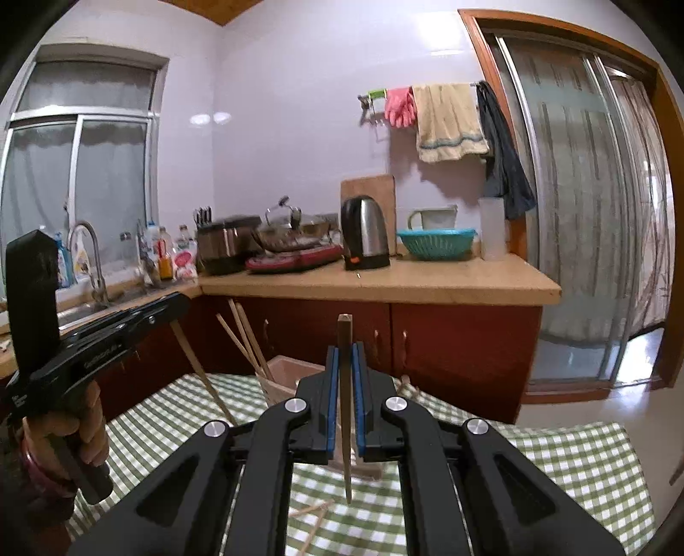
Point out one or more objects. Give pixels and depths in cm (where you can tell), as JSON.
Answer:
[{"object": "holder", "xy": [287, 376], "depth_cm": 38.5}, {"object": "checked cloth", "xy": [555, 462]}]

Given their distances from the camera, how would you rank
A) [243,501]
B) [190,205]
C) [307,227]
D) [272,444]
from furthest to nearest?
1. [190,205]
2. [307,227]
3. [272,444]
4. [243,501]

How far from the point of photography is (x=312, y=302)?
709mm

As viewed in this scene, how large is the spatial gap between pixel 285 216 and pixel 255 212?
2.069 ft

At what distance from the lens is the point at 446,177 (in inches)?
38.35

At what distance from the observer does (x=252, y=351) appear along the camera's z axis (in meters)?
0.354

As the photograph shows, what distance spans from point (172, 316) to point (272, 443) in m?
0.160

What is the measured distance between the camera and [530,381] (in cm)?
121.8

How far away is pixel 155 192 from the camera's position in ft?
3.823

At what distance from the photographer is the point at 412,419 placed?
7.1cm

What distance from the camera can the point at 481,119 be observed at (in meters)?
0.774

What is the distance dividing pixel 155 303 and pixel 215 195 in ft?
5.475

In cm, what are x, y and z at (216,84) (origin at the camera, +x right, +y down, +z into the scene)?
(-95.1, -152.2, 134.2)

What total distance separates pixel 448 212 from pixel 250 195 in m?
1.105

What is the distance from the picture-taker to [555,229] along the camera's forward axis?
39.66 inches

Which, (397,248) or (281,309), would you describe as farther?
(397,248)

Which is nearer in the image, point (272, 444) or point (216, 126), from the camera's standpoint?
point (272, 444)

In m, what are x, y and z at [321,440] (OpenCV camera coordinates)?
(-0.007, 0.045, 0.068)
